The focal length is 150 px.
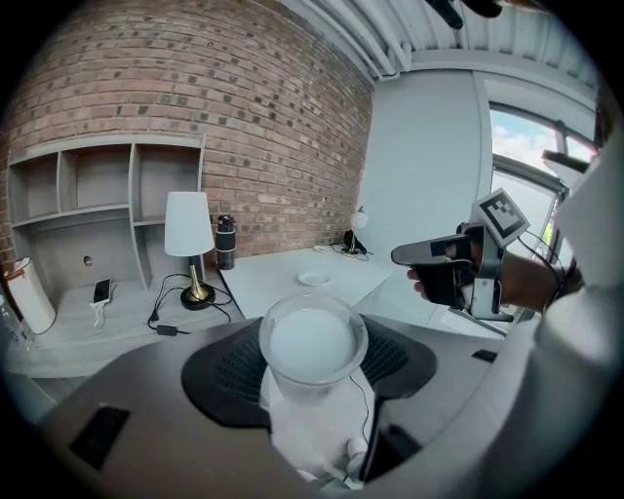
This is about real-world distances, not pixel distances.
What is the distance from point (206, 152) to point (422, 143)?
160.3cm

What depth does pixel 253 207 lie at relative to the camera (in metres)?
0.75

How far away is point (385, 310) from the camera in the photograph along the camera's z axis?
4.440 feet

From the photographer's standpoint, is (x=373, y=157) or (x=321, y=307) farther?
(x=373, y=157)

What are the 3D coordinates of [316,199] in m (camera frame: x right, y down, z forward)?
(0.031, -0.359, 1.060)

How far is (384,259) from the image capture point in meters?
1.33

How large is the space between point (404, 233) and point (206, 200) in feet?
4.62

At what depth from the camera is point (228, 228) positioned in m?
0.60

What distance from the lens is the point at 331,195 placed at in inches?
45.68

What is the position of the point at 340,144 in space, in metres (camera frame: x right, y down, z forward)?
(0.230, -0.832, 1.036)

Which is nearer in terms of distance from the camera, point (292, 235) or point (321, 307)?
point (321, 307)

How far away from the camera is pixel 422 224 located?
3.559ft

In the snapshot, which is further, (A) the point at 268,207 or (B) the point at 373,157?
(B) the point at 373,157

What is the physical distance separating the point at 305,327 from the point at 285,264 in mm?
765

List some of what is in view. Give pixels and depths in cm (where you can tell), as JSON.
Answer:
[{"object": "clear plastic cup", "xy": [313, 335]}, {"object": "dish", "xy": [315, 279], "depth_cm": 73.2}]

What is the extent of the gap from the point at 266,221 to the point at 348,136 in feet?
3.30

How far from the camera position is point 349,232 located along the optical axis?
134.9 cm

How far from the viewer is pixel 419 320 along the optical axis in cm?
112.8
